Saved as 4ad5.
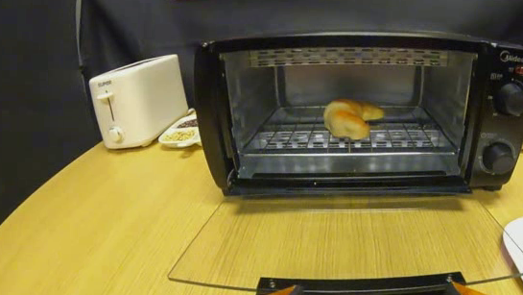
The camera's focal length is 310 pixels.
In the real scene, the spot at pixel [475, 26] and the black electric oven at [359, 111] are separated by 488 mm, point to point.
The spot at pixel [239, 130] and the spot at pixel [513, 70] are 280 mm apart.
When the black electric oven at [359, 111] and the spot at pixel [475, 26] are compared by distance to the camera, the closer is the black electric oven at [359, 111].
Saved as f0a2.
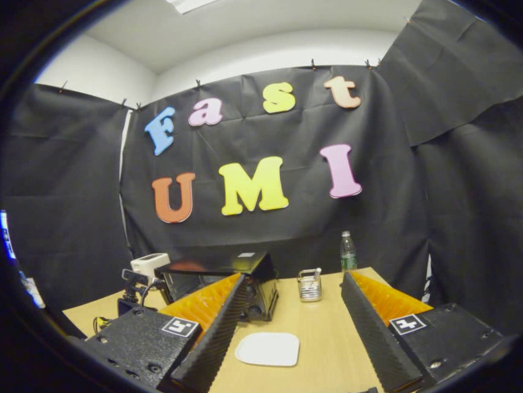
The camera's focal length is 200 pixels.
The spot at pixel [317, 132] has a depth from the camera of 972 mm.
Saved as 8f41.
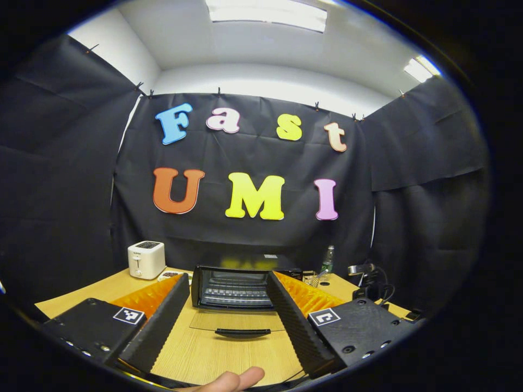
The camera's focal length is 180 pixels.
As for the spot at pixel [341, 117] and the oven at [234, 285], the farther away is the spot at pixel [341, 117].
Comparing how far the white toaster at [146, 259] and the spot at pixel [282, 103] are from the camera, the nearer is the white toaster at [146, 259].
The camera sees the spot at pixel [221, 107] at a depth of 977 mm.
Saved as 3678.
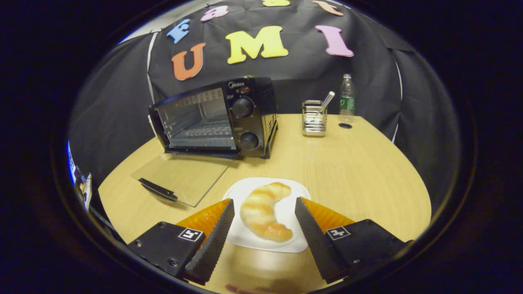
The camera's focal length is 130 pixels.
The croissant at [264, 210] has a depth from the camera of 138 mm.
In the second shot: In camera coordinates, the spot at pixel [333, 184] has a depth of 913 mm.
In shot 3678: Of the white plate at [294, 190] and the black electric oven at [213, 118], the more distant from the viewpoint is the black electric oven.
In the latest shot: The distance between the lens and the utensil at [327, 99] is 280 mm.
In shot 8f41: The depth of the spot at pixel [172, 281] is 109 mm.
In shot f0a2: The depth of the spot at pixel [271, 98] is 1062 mm.
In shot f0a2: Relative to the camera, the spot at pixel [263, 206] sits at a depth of 998 mm.
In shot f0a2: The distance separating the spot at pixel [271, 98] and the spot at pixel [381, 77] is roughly 741 mm.
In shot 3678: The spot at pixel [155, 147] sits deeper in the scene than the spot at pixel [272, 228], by 346 mm.
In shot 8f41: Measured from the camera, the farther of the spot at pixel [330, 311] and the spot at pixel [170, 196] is the spot at pixel [170, 196].
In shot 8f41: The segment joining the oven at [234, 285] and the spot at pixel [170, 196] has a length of 618 mm.
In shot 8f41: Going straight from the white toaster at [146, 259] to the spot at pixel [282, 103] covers 1321 mm.
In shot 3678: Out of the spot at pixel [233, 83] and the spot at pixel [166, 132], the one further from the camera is the spot at pixel [166, 132].
